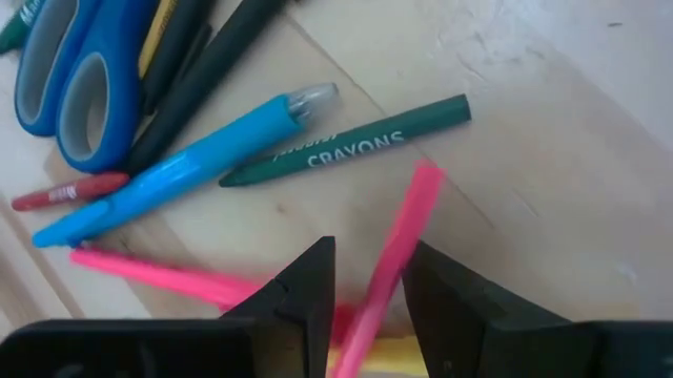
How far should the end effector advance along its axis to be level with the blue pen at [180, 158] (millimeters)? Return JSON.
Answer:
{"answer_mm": 22}
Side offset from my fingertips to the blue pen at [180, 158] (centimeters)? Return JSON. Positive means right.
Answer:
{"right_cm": -6.6}
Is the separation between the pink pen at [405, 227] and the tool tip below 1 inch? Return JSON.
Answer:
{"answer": true}
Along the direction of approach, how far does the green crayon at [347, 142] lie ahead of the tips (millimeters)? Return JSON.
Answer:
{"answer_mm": 9}
